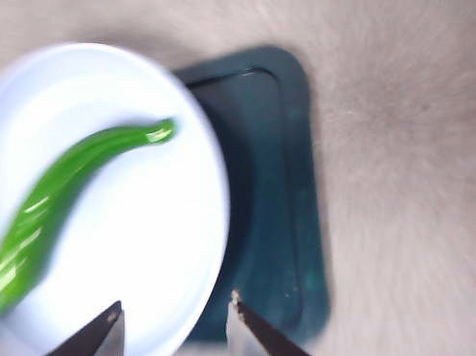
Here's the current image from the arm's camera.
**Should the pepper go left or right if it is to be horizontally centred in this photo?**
Right.

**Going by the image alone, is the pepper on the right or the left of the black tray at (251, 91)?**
Left.

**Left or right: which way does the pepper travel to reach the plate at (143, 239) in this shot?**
Right.

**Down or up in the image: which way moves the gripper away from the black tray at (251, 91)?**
Down.

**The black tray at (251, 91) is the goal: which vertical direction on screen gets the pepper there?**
Up.

